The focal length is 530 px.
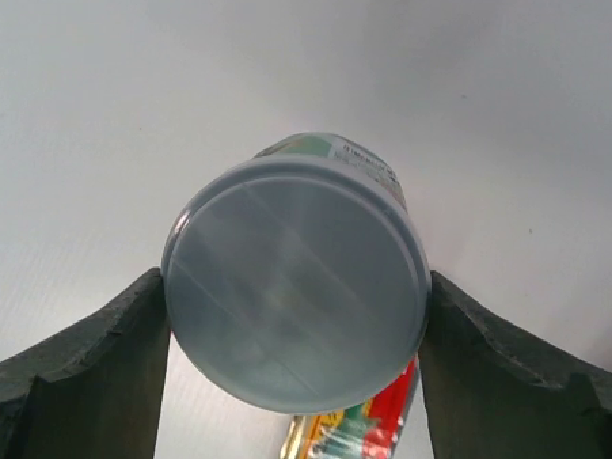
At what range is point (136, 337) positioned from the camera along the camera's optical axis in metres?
0.106

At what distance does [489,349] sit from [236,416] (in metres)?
0.255

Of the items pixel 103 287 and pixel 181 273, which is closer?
pixel 181 273

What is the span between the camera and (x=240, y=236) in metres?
0.123

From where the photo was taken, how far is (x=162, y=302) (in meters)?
0.128

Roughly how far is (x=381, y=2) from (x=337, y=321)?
0.741 ft

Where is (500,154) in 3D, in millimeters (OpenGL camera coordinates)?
(109, 42, -296)

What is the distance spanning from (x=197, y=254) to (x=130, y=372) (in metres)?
0.033

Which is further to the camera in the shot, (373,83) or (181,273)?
(373,83)

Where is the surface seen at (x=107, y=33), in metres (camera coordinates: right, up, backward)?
(-0.116, 0.114, -0.305)

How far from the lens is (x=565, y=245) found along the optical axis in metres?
0.297

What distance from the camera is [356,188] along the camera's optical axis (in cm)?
11.8

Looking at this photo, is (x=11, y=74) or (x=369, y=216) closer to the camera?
(x=369, y=216)

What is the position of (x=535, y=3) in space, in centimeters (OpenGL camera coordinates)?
(12.7, 12.5, -28.8)

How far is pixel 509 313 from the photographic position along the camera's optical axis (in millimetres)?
302

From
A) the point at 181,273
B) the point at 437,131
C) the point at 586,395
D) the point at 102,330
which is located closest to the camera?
the point at 586,395

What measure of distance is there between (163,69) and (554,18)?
22.1 cm

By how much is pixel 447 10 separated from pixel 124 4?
18.5 cm

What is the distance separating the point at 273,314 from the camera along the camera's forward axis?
129 millimetres

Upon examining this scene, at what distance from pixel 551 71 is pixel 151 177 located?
0.234 m

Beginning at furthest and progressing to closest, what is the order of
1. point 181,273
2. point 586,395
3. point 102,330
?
point 181,273
point 102,330
point 586,395

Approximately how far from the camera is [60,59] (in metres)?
0.308

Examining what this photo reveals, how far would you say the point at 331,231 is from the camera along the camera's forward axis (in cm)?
12.1
